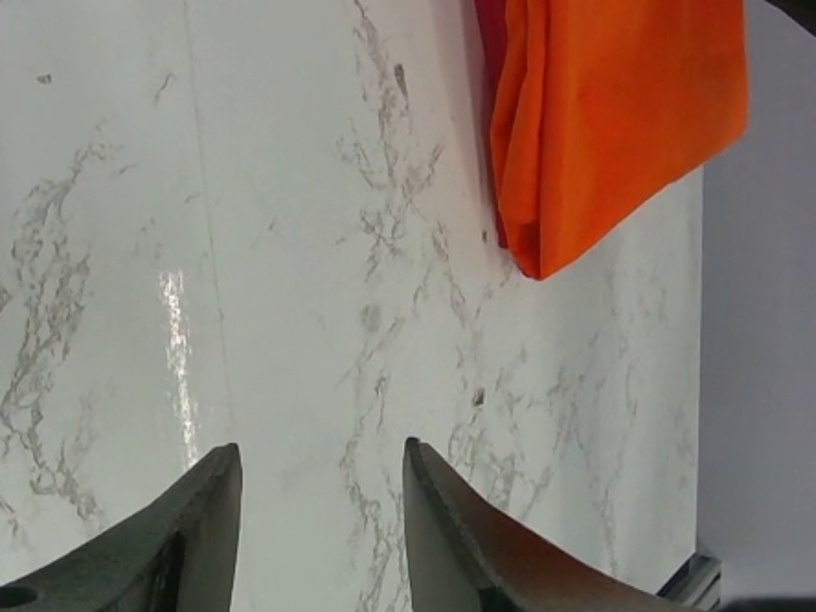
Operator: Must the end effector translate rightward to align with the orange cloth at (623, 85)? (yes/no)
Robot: Yes
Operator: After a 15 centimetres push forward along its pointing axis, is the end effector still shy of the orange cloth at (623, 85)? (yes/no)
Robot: Yes
